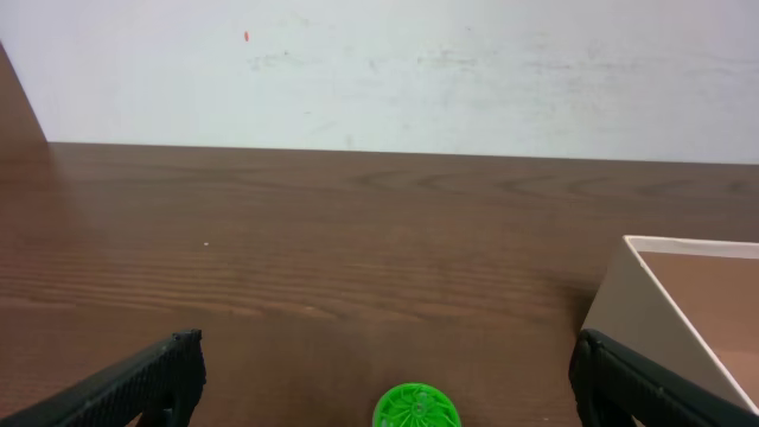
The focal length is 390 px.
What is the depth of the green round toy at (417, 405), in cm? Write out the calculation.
Physical size ≈ 4.6 cm
Endpoints: (377, 405), (453, 405)
Size in pixels = 453 - 377 = 76 px
Distance from the camera = focal length × physical size / size in pixels = 390 × 4.6 / 76 = 23.6 cm
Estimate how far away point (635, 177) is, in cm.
56.5
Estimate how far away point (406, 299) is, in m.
0.343
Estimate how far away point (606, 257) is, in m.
0.400
